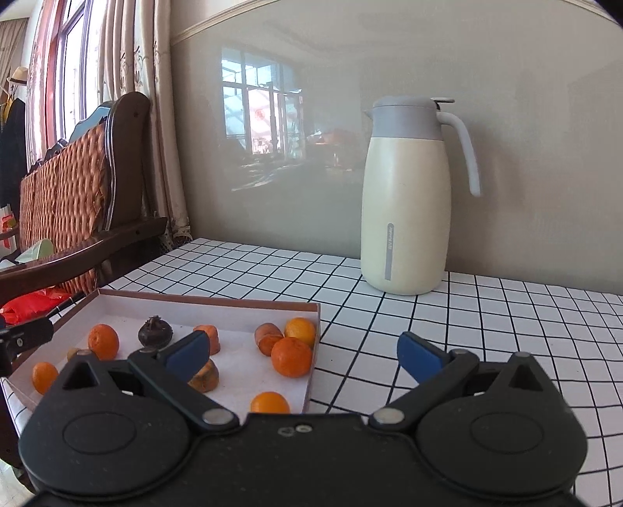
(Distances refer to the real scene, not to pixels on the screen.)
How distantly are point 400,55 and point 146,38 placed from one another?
640mm

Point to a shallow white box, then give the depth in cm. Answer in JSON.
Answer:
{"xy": [218, 302], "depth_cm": 32.7}

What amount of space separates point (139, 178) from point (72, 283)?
15.92 inches

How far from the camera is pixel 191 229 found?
2.458ft

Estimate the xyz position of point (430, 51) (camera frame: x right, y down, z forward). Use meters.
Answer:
(0.213, -0.358, 0.354)

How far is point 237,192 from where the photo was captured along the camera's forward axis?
641mm

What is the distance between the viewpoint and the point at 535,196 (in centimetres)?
36.5

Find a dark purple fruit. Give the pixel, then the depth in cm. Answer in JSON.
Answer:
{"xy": [155, 332], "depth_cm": 30.0}

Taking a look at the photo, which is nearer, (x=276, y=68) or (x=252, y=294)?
(x=252, y=294)

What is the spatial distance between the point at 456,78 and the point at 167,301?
0.551 metres

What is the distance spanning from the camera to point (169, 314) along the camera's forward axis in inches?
13.50

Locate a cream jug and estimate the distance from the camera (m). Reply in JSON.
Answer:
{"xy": [407, 195], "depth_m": 0.346}

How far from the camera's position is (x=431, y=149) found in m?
0.324

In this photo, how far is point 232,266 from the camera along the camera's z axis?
528 millimetres

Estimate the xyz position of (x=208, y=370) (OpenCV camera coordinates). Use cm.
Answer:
(-8.9, 9.8, 25.0)

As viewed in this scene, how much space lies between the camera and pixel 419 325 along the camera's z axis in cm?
33.4

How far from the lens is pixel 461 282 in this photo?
41.7cm

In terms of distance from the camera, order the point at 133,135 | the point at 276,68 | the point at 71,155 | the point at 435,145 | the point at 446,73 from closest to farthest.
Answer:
the point at 435,145, the point at 446,73, the point at 276,68, the point at 133,135, the point at 71,155

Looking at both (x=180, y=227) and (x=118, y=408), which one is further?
(x=180, y=227)

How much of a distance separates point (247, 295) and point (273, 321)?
0.401 feet
